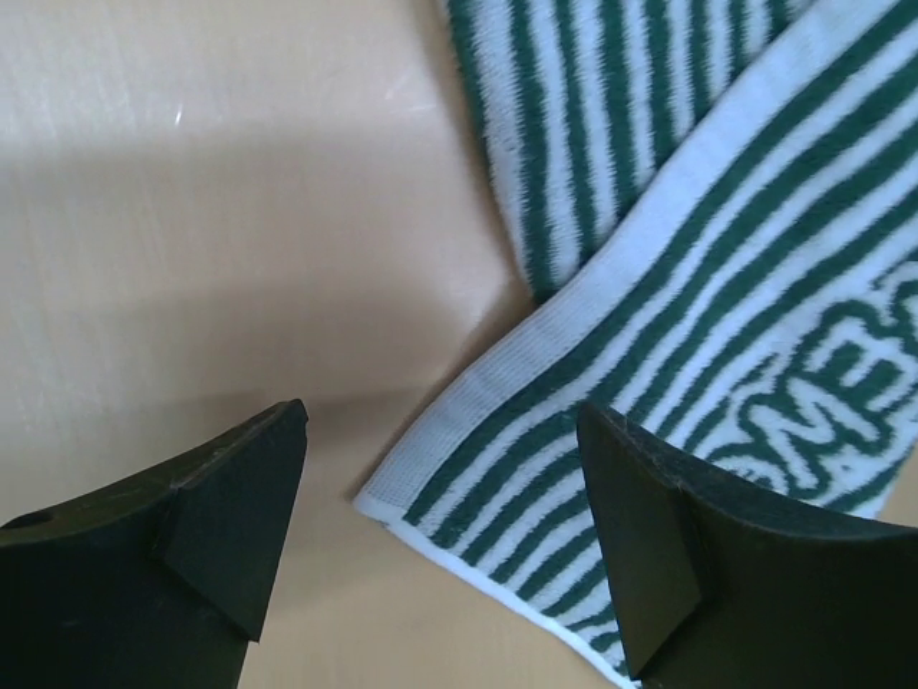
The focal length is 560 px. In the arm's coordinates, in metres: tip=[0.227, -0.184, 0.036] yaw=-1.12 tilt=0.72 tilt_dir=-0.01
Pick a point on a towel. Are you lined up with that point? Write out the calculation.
Towel: at (689, 286)
Going straight down, the gripper lands at: (410, 382)
Error right in the picture ≈ 0.092 m
Error up in the picture ≈ 0.028 m
Picture right, in the arm's axes = (cos(yaw), sin(yaw)) = (cos(-1.12), sin(-1.12)) = (0.436, -0.900)
Picture up, in the arm's axes = (-sin(yaw), cos(yaw)) = (0.900, 0.436)
Move = error right × picture right + error up × picture up = 0.092 × (0.436, -0.900) + 0.028 × (0.900, 0.436) = (0.065, -0.071) m
New position = tip + move = (0.227, -0.184) + (0.065, -0.071) = (0.292, -0.255) m
Distance to move = √(0.065² + (-0.071)²) = 0.096 m
Lined up (within 0.02 m)? 0.096 ≥ 0.02, so no
